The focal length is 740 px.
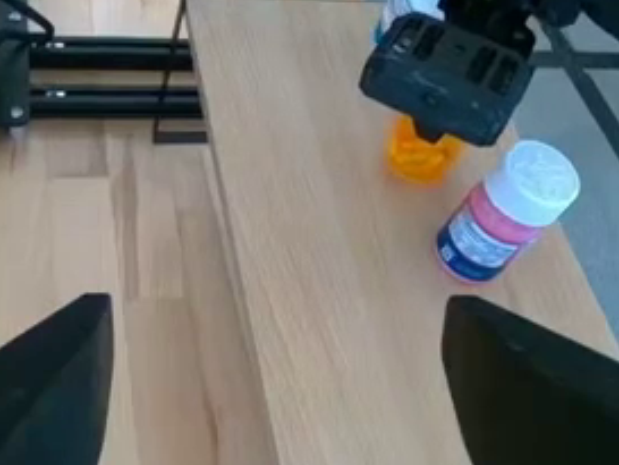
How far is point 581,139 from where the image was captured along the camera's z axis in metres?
1.852

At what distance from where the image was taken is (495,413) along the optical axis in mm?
94

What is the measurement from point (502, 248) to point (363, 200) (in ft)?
0.253

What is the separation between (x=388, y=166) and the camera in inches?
16.95

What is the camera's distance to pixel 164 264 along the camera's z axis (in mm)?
522

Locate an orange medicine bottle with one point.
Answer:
(420, 150)

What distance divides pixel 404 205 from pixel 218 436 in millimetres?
188

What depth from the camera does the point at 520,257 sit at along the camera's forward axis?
420 millimetres

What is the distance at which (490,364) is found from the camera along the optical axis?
0.308ft

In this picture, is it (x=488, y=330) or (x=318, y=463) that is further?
(x=318, y=463)

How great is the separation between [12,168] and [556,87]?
1.689 metres

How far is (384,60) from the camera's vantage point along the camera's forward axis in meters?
0.276

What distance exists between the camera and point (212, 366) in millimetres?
490

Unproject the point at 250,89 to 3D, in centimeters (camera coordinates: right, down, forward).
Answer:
(-3.6, -8.6, 43.5)

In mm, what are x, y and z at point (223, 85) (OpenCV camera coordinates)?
(-52, -88, 431)

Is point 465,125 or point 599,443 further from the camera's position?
point 465,125

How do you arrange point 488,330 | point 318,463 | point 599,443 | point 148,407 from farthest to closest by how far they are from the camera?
point 148,407
point 318,463
point 488,330
point 599,443

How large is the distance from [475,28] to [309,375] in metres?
0.168
